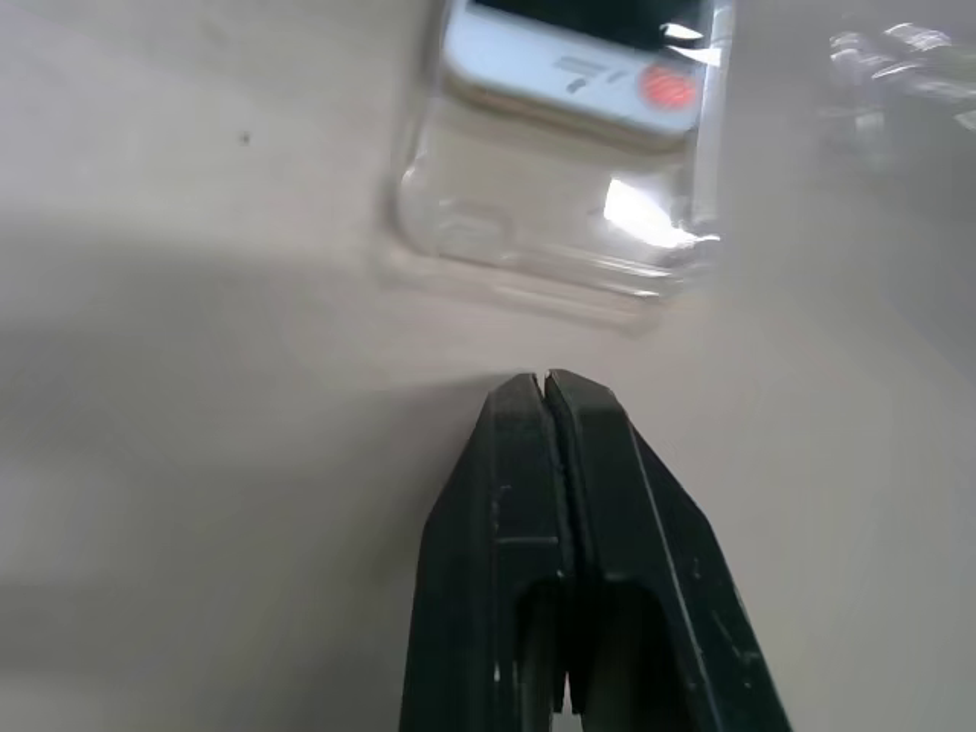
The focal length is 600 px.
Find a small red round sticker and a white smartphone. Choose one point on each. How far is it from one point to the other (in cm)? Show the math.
Small red round sticker: at (668, 90), depth: about 12.2 cm
White smartphone: at (607, 61), depth: about 12.0 cm
Offset across the image: about 1.4 cm
Depth offset = 12.2 - 12.0 = 0.2 cm
Distance = sqrt(offset across the image^2 + depth offset^2) = sqrt(1.4^2 + 0.2^2) = 1.4 cm
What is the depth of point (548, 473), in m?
0.068
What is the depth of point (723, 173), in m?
0.120
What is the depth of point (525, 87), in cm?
11.7
